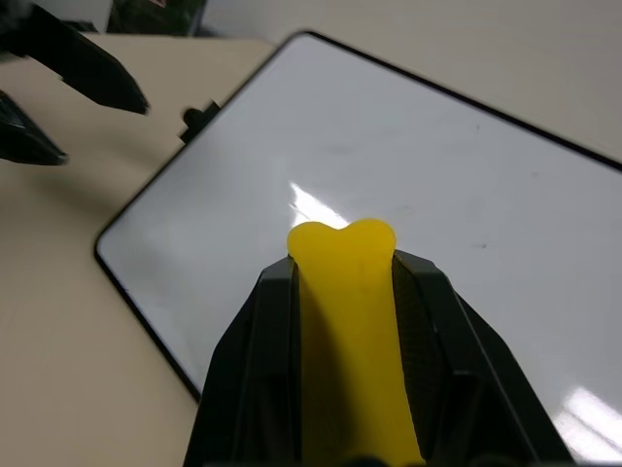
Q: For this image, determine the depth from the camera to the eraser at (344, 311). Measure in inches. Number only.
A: 3.6
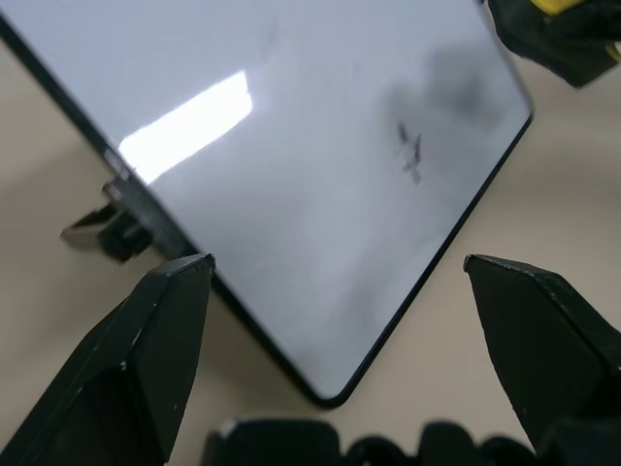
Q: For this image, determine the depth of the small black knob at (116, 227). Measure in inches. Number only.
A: 5.2
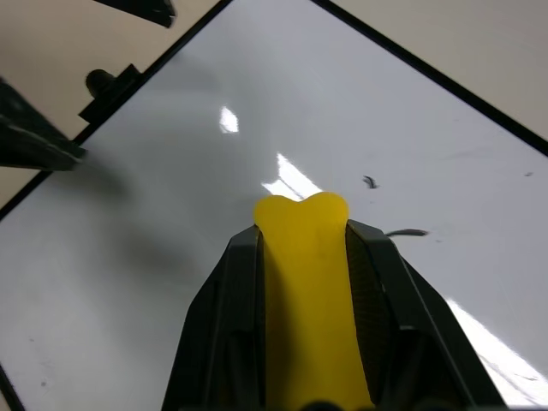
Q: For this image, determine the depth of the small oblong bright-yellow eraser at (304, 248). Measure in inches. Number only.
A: 3.7
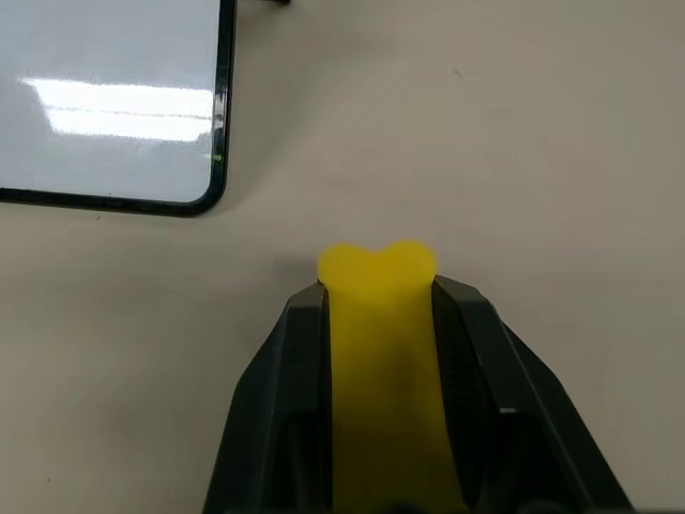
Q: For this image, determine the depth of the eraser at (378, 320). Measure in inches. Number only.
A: 3.6
